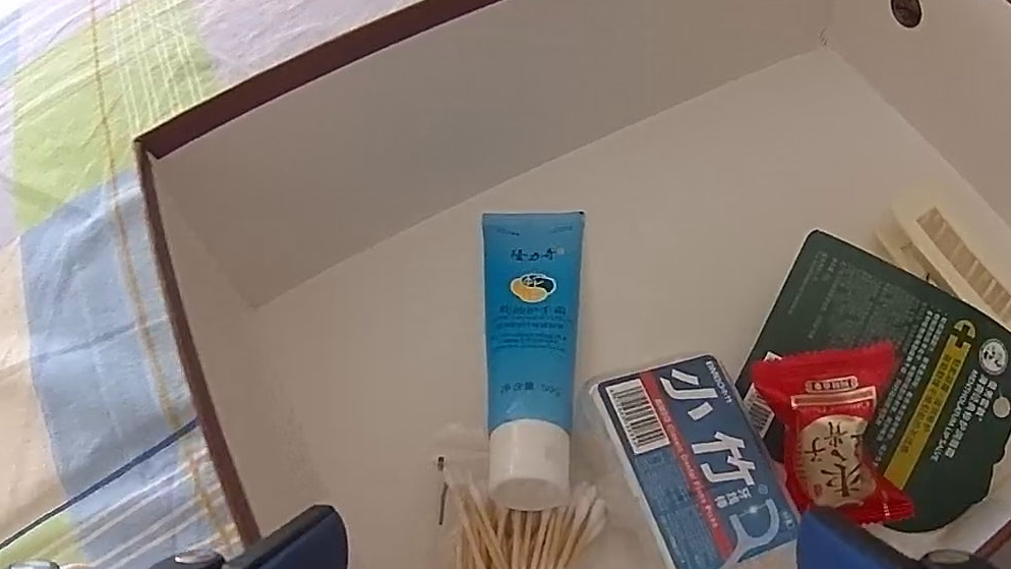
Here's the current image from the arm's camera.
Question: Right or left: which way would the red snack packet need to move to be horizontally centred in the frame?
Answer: left

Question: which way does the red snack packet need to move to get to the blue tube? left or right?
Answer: left

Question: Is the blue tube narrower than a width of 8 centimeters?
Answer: yes

